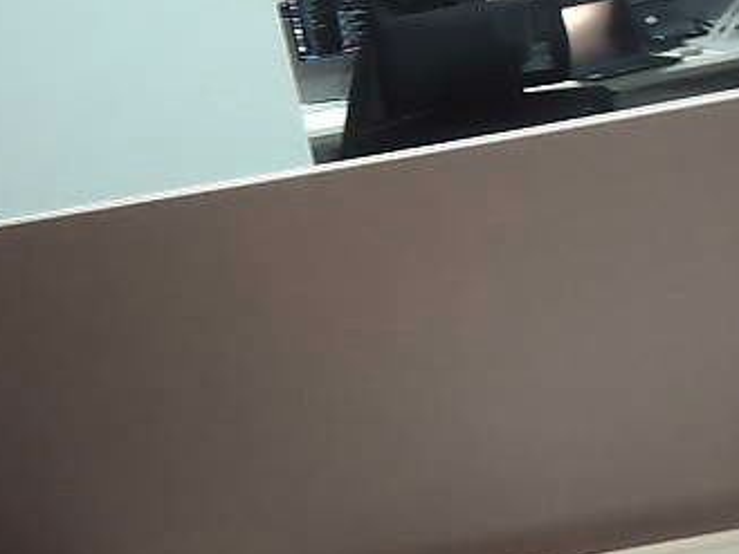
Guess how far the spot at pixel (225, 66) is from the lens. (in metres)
2.298
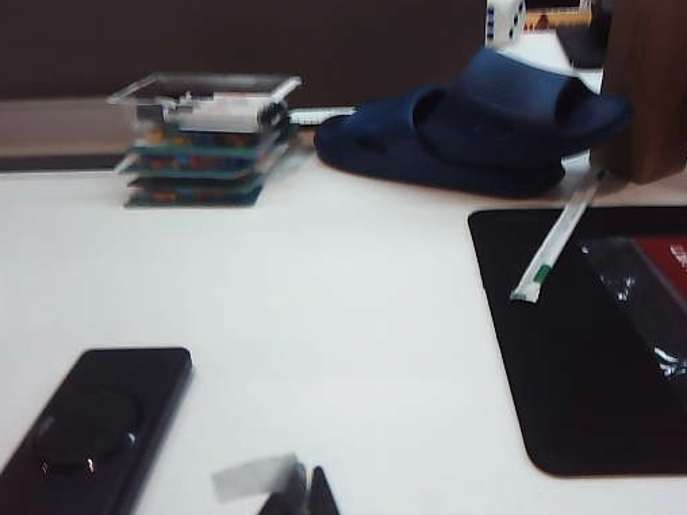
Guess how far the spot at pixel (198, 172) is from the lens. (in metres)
0.604
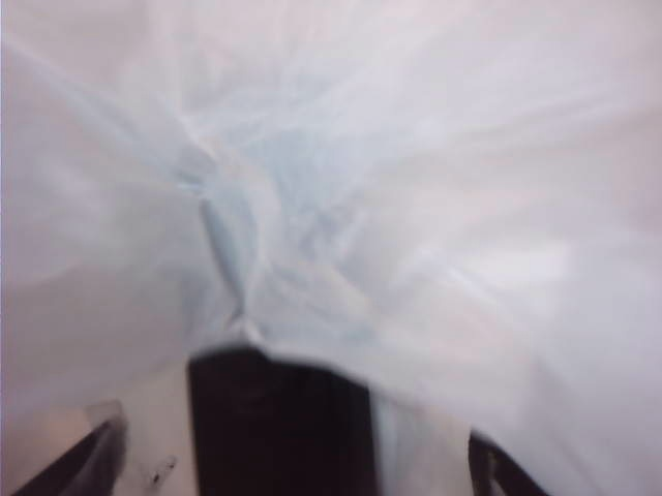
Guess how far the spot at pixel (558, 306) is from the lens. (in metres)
0.109
